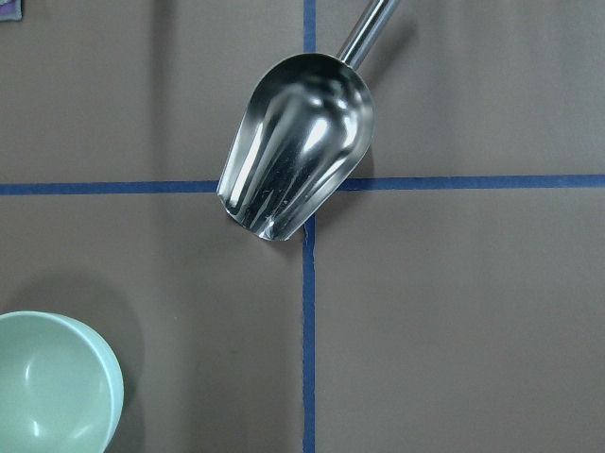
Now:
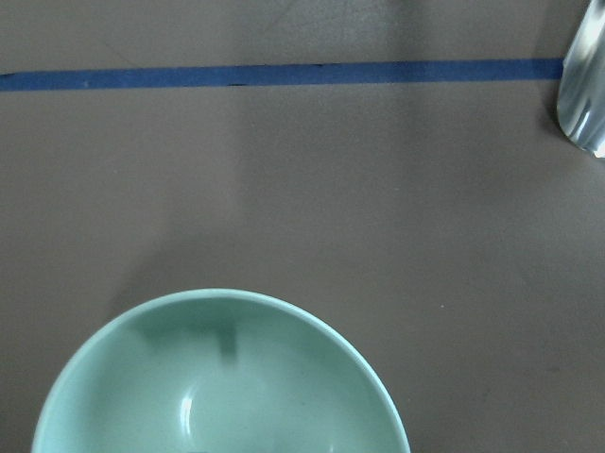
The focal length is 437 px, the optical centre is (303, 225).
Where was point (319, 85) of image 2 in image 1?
[112, 194]
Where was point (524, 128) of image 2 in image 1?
[220, 219]
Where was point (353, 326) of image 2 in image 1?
[128, 329]
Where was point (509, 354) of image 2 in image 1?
[210, 344]
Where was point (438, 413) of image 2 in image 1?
[172, 377]
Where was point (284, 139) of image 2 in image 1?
[92, 224]
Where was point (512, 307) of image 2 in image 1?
[212, 318]
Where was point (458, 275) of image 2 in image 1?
[184, 300]
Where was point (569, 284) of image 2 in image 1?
[242, 305]
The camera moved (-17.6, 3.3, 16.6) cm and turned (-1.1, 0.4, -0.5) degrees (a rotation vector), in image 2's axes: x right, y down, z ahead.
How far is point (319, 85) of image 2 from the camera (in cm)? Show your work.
Same point in image 1: (112, 194)
Lens distortion: small
With the camera's turn undone = (112, 194) rotated by (1.1, -0.4, 0.5) degrees = (108, 184)
Disparity in x = 108 − 319 = -211 px
Pixels from centre = 108 − 303 = -195 px
Depth = (focal length × move right − pixels from centre × move ahead) / disparity = (437 × (-17.6) − (-195) × 16.6) / (-211) = (-7691.2 − (-3237)) / (-211) = -4454.2 / (-211) = 21.1 cm
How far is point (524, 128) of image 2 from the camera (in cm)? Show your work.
Same point in image 1: (220, 219)
Lens distortion: small
With the camera's turn undone = (220, 219) rotated by (1.1, -0.4, 0.5) degrees = (217, 210)
Disparity in x = 217 − 524 = -307 px
Pixels from centre = 217 − 303 = -86 px
Depth = (focal length × move right − pixels from centre × move ahead) / disparity = (437 × (-17.6) − (-86) × 16.6) / (-307) = (-7691.2 − (-1427.6)) / (-307) = -6263.6 / (-307) = 20.4 cm
